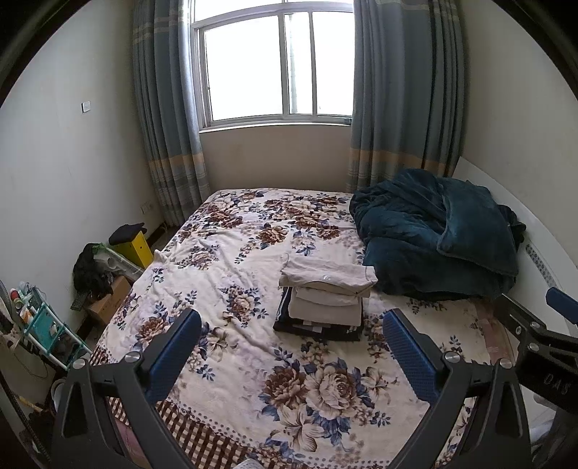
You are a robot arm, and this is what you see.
Estimate depth: the point at x=408, y=190. Answer in millimeters. Number only.
=> 703
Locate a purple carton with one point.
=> not visible
Find any blanket. Give the pixel, then the depth in millimeters.
=> x=433, y=235, 559 mm
What's the depth to the bed at x=224, y=288, in millimeters? Number only.
=> 660
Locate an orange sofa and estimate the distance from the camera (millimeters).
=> orange sofa not visible
